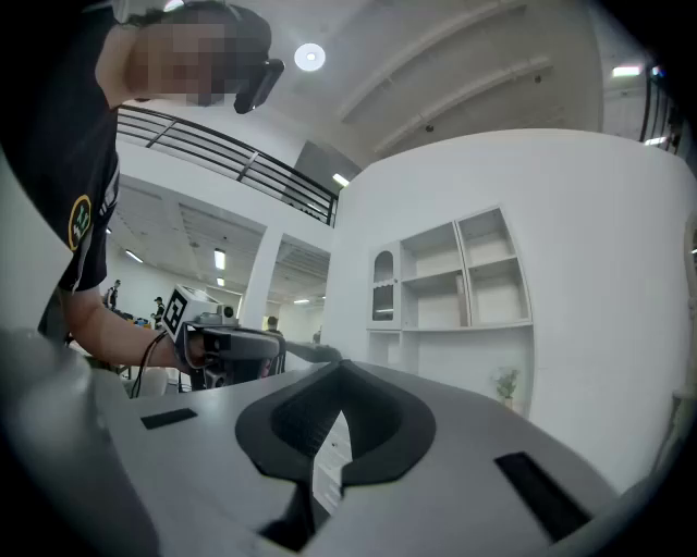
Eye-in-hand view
Judging by eye, pixel column 490, row 202 is 0.89 m from the camera.
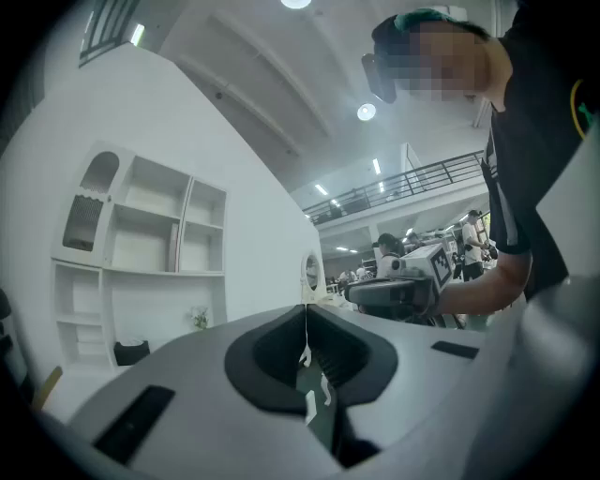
Judging by eye, pixel column 367, row 185 is 4.51 m from the camera.
